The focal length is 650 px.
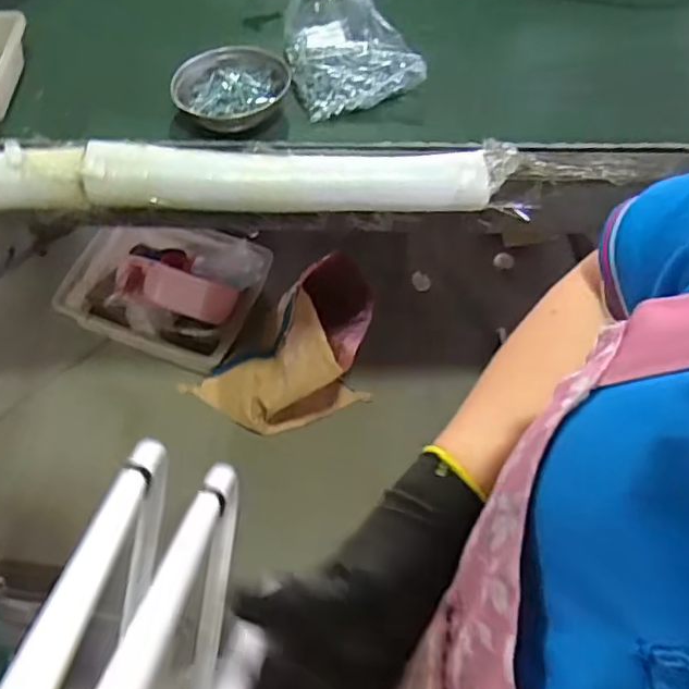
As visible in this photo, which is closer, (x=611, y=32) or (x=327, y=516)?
(x=611, y=32)

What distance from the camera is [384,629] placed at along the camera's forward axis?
1.126 feet

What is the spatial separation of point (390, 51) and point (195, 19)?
441 millimetres

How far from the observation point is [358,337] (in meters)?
1.326

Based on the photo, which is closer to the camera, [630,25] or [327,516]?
[630,25]

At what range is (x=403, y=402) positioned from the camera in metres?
1.649

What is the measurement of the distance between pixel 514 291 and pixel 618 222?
4.994 ft

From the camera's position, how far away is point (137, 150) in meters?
0.738

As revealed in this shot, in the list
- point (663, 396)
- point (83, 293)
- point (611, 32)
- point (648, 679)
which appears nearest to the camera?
point (648, 679)

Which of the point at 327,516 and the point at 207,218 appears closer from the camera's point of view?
the point at 207,218

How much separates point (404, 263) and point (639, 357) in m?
1.619

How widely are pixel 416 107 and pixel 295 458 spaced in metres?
0.961

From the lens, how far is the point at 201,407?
4.930 ft

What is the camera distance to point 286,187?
2.500 ft

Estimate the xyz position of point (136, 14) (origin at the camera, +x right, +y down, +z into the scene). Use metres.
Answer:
(-0.377, -0.600, 1.067)

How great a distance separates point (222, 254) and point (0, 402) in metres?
0.667

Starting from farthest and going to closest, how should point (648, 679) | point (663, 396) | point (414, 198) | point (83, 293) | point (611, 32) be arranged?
1. point (83, 293)
2. point (611, 32)
3. point (414, 198)
4. point (663, 396)
5. point (648, 679)

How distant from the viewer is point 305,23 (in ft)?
2.963

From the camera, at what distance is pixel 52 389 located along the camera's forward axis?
4.651ft

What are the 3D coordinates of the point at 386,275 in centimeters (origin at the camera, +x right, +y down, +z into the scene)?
(11.4, -20.0, 183.2)

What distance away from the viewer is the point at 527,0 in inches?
40.84

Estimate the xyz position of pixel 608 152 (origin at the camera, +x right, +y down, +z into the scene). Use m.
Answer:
(0.325, -0.242, 0.822)

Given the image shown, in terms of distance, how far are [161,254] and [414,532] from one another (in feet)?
4.954
